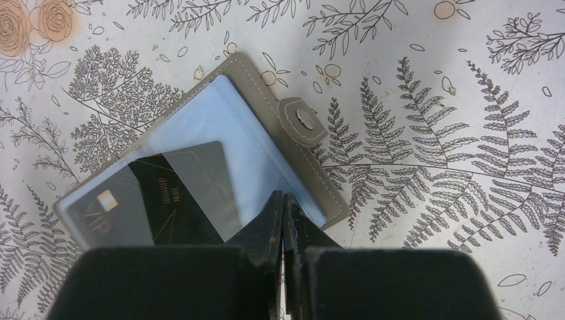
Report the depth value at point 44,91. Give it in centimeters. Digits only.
18.9
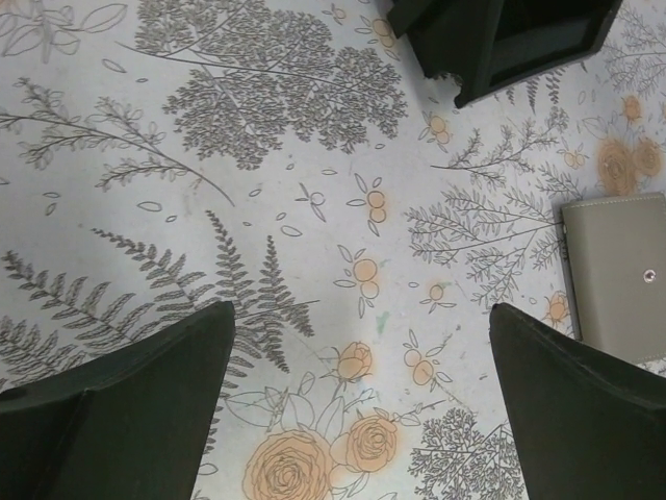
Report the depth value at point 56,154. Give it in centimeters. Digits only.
17.9
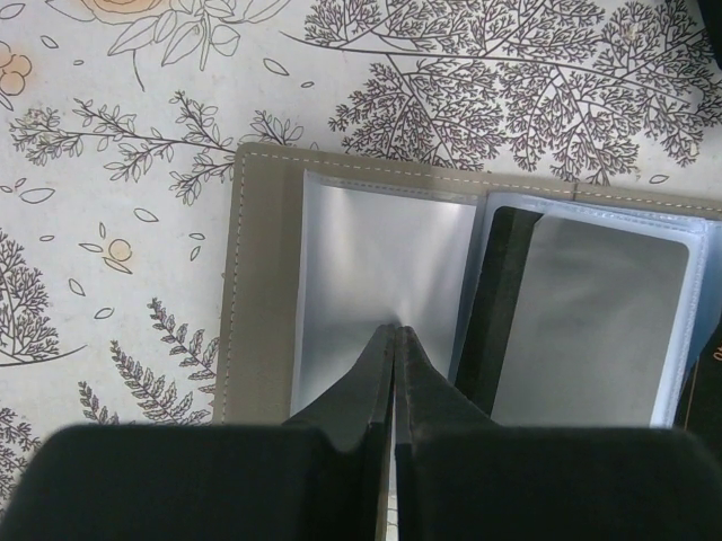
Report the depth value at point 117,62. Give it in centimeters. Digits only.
15.8
